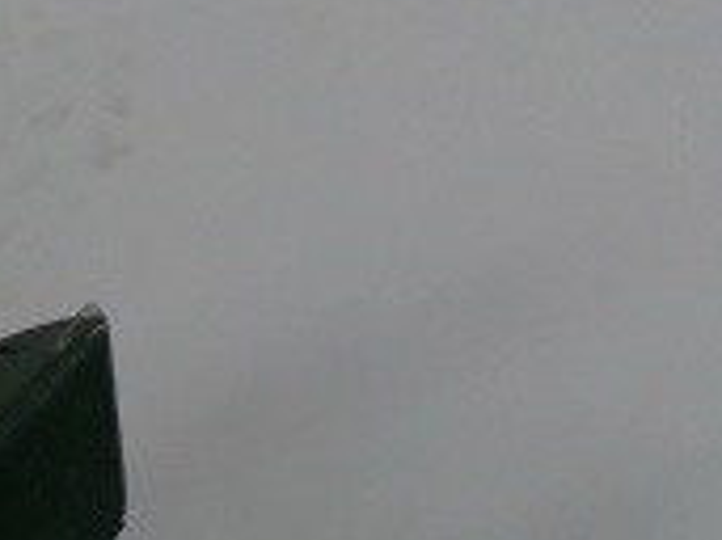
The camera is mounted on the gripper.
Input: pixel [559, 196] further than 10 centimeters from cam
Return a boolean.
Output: True
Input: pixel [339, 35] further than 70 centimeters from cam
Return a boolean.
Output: False
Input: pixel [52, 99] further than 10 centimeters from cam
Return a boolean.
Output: True
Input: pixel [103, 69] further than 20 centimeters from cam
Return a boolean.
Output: True
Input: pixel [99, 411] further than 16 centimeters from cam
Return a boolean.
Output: False
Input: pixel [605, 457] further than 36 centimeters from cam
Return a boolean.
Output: False
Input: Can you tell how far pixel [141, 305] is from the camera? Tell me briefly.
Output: 21.9 centimeters, roughly.
